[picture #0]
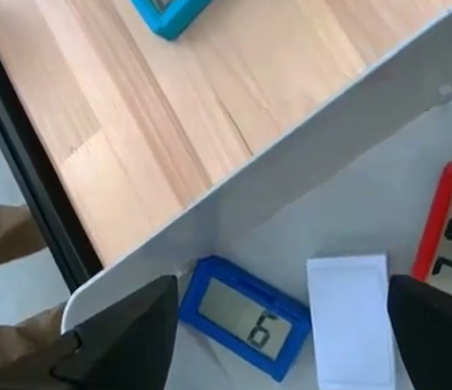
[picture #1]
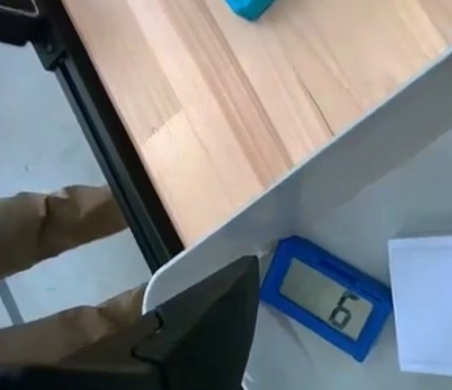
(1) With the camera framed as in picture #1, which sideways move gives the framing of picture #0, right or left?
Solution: Right
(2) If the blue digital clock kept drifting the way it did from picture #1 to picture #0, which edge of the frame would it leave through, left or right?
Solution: Left
